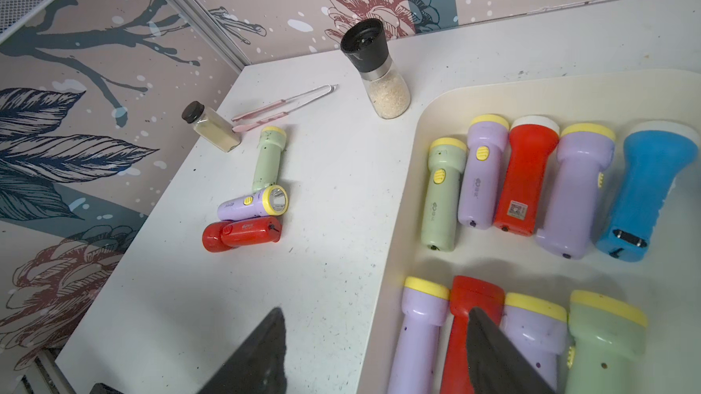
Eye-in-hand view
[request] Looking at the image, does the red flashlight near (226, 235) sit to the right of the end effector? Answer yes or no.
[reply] No.
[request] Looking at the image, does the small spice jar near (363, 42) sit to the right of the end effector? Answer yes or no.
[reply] No.
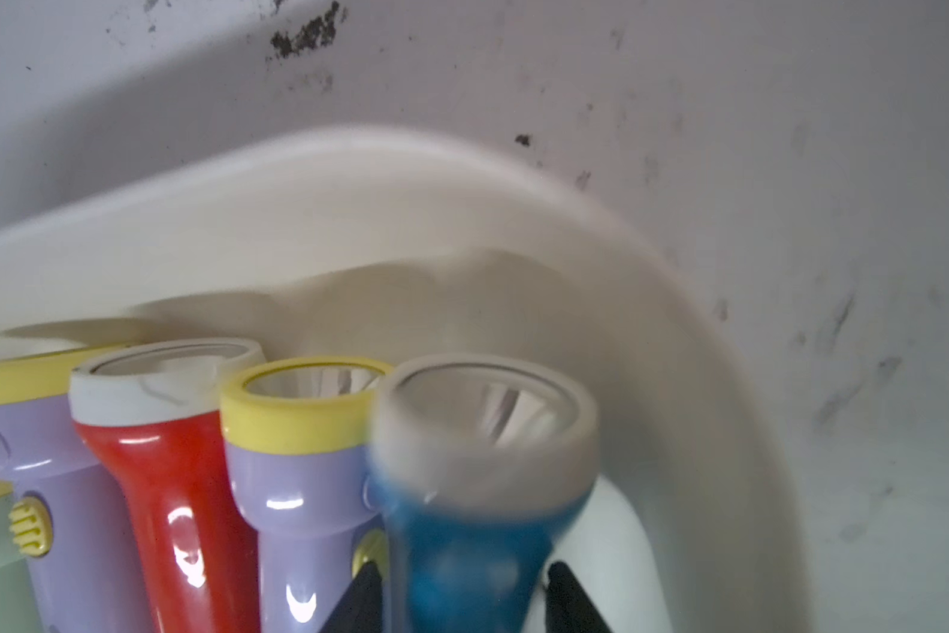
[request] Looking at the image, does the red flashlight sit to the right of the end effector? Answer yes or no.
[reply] No.
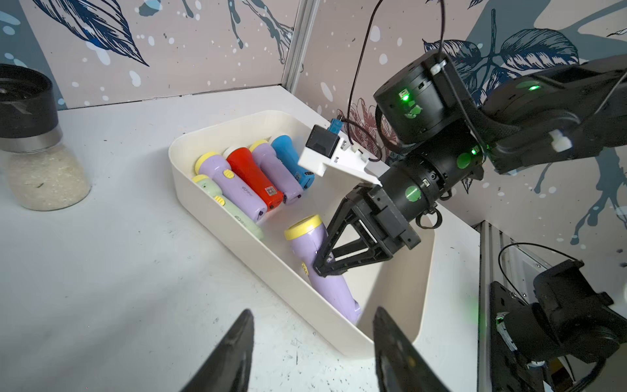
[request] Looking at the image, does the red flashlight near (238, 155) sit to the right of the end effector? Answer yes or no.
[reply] No.
